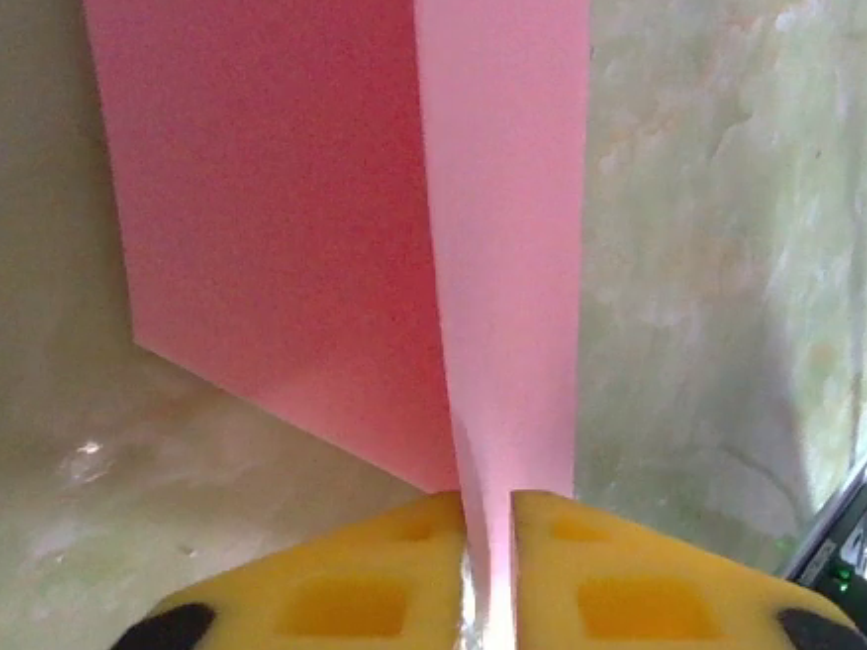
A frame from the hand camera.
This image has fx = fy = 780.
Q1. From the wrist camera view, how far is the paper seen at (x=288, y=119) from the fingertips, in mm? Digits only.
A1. 49

